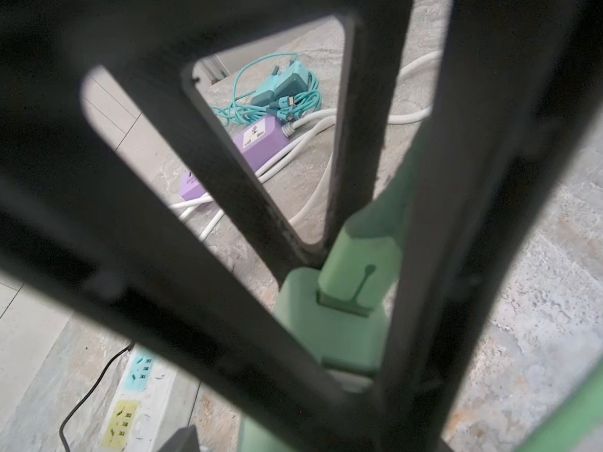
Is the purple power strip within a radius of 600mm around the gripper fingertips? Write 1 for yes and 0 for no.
1
